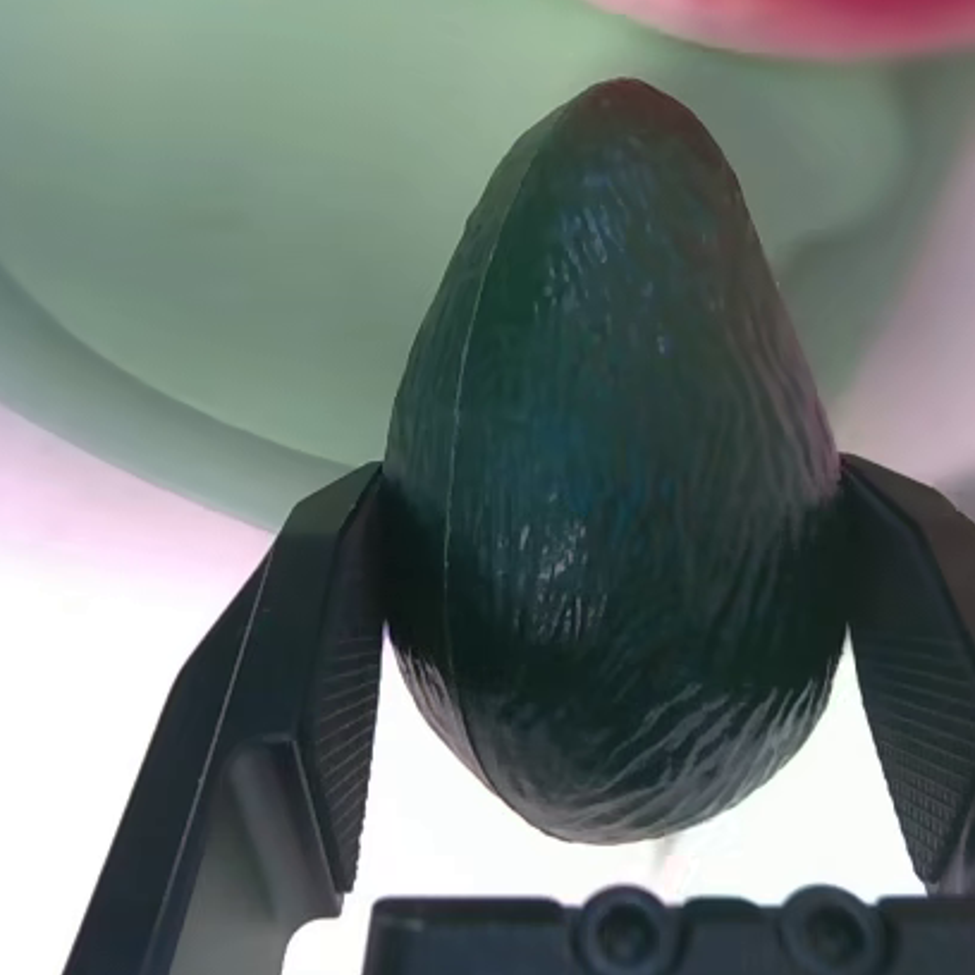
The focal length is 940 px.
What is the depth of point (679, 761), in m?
0.113
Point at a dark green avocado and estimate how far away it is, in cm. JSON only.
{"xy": [610, 493], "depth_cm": 10.4}
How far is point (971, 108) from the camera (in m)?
0.186
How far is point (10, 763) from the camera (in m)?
0.196
